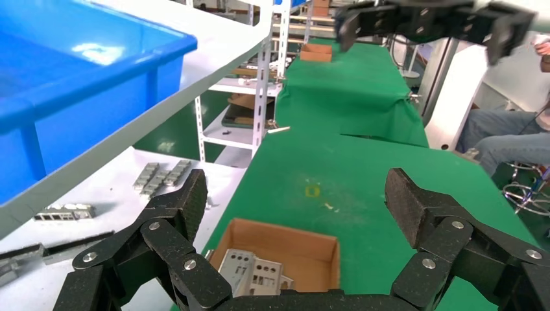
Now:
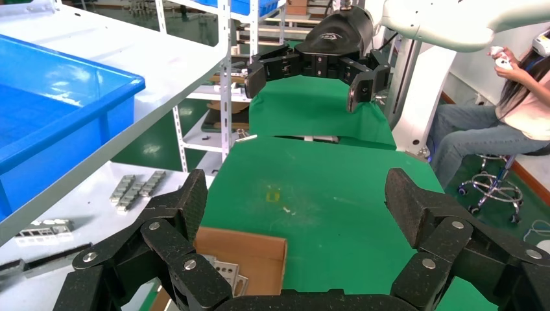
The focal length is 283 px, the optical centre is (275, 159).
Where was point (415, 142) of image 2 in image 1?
[444, 147]
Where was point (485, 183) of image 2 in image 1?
[517, 193]
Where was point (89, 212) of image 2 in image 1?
[111, 199]
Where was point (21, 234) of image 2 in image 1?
[42, 217]
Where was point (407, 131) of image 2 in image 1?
[435, 136]
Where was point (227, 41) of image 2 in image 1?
[270, 20]
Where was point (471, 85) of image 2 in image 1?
[501, 91]
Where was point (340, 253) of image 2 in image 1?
[395, 258]
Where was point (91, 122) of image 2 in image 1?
[140, 77]
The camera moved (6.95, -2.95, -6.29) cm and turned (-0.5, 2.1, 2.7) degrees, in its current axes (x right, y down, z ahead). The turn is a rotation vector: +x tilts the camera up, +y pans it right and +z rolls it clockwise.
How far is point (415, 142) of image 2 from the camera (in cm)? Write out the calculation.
In image 1: (444, 147)
Lens distortion: small
Without the rotation = (444, 147) rotated by (0.5, -2.1, -2.7) degrees = (430, 137)
Disparity in x = 430 - 415 = 15 px
Pixels from centre = 430 - 275 = 155 px
Depth = (focal length · move right - pixels from centre · move ahead) / disparity = (283 · 6.95 - 155 · (-6.29)) / 15 = (1966.85 - (-974.95)) / 15 = 2941.8 / 15 = 196.1 cm
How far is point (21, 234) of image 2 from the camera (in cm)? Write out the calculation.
In image 1: (42, 217)
Lens distortion: small
Without the rotation = (42, 217) rotated by (0.5, -2.1, -2.7) degrees = (28, 228)
Disparity in x = 28 - 21 = 7 px, too small to triangulate
Estimated depth ≈ 66.0 cm
